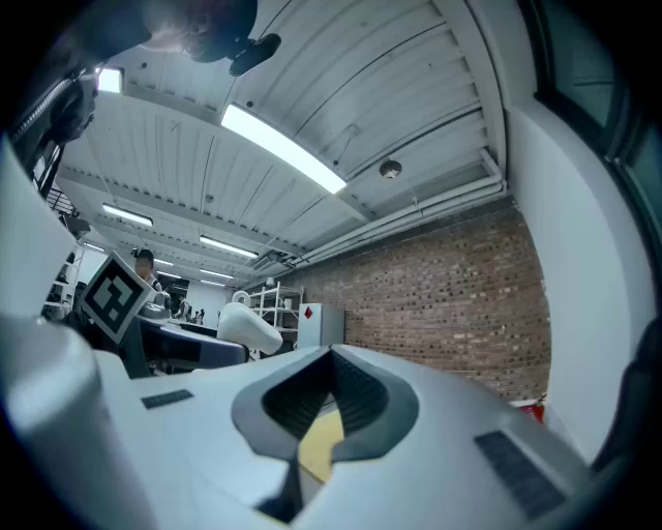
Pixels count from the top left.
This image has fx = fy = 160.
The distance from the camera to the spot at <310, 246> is 3.41 m.
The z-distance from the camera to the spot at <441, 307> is 1.51 m.
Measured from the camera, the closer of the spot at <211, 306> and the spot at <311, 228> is the spot at <311, 228>.
